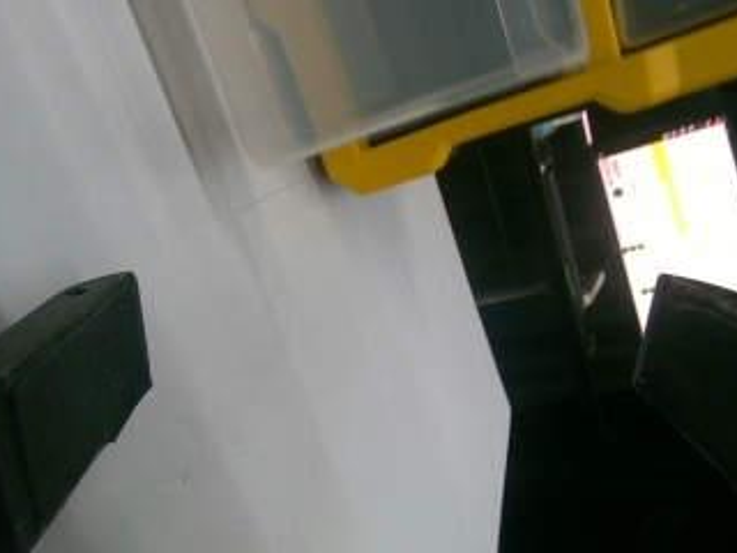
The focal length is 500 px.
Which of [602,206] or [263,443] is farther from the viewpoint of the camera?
[602,206]

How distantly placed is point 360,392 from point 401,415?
45 millimetres

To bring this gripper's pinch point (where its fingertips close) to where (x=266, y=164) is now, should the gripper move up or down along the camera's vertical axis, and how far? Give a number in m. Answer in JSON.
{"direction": "up", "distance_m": 0.036}

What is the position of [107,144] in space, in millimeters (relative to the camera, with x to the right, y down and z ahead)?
(-63, -32, 118)

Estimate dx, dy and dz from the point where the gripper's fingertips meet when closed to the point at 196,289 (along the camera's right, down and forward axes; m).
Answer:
(-0.052, -0.003, 0.023)

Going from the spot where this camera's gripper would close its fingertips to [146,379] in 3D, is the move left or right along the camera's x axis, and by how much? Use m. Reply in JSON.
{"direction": "left", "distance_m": 0.043}

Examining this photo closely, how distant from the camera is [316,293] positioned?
19.5 centimetres

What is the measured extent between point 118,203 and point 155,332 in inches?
1.27

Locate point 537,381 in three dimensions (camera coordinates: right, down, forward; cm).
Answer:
(66.7, 41.5, 200.4)

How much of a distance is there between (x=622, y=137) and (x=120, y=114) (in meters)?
1.659

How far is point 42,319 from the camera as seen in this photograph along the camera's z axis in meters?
0.065

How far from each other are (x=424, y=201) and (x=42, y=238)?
305mm

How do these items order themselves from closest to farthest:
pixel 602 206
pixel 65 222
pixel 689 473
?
1. pixel 65 222
2. pixel 689 473
3. pixel 602 206

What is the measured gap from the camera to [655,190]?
1.509 m

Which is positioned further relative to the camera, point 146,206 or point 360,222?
point 360,222

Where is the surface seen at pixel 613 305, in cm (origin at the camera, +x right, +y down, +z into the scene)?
(77.1, 9.1, 160.2)

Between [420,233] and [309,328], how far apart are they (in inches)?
6.92

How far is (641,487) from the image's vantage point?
1.113 meters

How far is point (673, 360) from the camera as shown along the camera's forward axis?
0.085 metres

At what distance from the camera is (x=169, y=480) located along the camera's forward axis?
0.372 ft

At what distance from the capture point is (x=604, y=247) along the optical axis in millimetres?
1583

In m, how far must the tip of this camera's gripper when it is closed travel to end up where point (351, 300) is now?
0.110

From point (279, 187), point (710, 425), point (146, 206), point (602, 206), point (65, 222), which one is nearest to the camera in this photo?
point (710, 425)

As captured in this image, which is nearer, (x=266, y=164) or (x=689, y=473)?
(x=266, y=164)

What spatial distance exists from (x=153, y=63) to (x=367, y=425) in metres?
0.155

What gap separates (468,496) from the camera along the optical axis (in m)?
0.314

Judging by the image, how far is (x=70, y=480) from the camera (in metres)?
0.065
